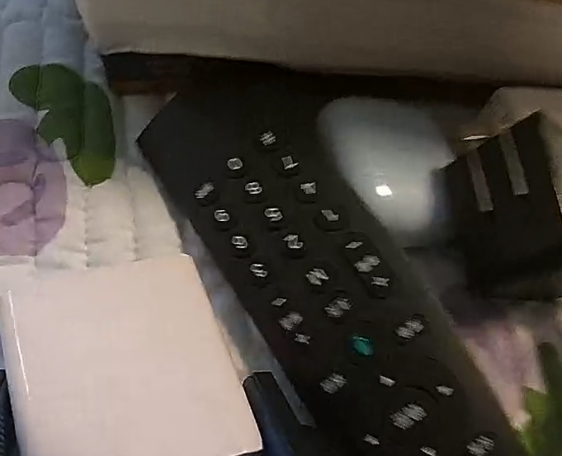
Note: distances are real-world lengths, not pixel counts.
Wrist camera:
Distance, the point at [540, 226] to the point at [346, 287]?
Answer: 2.1 inches
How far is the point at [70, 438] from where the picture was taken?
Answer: 3.5 inches
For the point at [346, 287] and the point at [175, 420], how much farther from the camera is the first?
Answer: 1.1 inches
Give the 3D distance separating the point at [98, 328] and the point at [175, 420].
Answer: 1.0 inches
